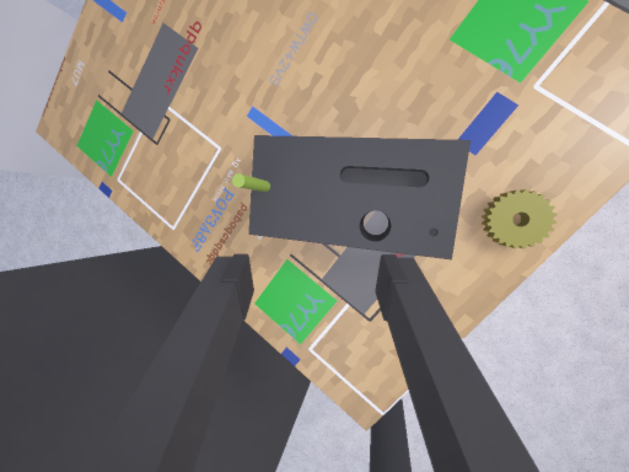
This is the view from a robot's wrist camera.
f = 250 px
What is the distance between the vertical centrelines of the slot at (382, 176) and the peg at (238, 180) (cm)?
10.4

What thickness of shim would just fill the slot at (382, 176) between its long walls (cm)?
1.4

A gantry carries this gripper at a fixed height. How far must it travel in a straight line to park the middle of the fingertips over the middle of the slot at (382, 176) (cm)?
6.6

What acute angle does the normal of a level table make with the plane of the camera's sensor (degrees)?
75

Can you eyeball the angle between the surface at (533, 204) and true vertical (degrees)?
90

